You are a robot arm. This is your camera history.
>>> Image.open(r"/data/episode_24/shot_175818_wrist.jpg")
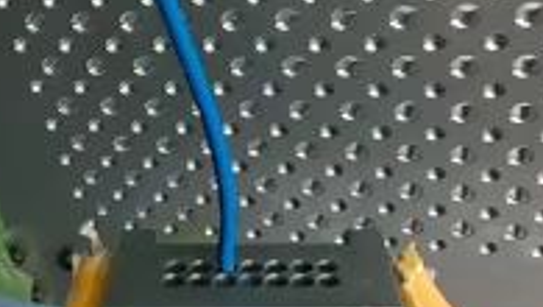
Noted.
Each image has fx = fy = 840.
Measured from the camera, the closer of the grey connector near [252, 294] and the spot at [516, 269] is the grey connector near [252, 294].
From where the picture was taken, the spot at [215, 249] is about 12.6 centimeters away.
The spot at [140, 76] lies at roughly 32.9 centimeters from the camera.
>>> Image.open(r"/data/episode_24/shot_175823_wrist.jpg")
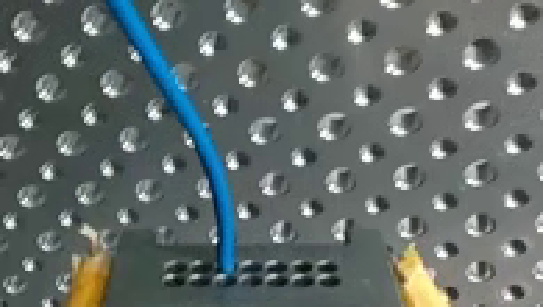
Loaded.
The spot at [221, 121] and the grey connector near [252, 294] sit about 13.1 centimeters from each other.
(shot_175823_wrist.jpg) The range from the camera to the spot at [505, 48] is 22.0 centimeters.
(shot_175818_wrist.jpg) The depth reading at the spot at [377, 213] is 35.0 centimeters.
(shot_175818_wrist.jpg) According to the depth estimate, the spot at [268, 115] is 32.7 centimeters from the camera.
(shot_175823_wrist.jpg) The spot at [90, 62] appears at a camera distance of 23.4 centimeters.
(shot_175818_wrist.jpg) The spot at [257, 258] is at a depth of 12.4 centimeters.
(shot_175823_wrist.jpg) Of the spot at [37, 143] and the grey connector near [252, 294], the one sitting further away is the spot at [37, 143].
